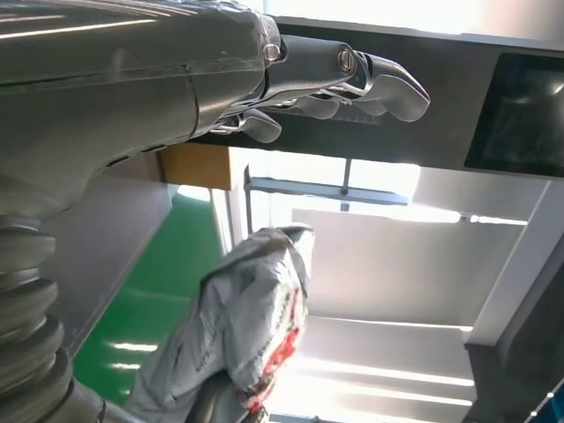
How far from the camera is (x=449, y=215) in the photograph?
9.930ft

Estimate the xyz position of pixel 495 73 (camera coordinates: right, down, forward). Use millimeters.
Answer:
(208, -135, 360)

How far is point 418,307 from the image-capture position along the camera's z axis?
11.783 ft

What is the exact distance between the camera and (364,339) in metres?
3.782

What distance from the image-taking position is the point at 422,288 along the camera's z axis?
346.6cm

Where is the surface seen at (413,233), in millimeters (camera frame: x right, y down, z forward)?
(1096, 186, 3181)

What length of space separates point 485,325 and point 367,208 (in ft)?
5.618

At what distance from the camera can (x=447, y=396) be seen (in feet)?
11.839

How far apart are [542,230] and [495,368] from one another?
1.544 meters

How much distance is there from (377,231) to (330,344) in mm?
1290

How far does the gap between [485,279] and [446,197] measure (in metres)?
0.924

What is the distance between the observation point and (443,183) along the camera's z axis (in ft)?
9.499

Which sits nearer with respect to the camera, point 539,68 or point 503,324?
point 539,68

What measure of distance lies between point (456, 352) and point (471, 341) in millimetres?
210

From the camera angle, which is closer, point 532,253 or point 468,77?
point 468,77

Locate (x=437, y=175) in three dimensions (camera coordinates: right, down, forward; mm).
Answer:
(1184, -273, 2870)

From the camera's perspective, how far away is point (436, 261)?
128.96 inches

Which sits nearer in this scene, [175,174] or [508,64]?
[508,64]

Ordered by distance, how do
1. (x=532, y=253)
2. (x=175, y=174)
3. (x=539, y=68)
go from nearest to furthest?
1. (x=539, y=68)
2. (x=175, y=174)
3. (x=532, y=253)

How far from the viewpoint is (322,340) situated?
381.6 cm

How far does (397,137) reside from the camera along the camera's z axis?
41.4cm

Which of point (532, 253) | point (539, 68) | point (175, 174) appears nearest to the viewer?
point (539, 68)

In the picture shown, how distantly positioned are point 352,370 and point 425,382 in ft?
2.309
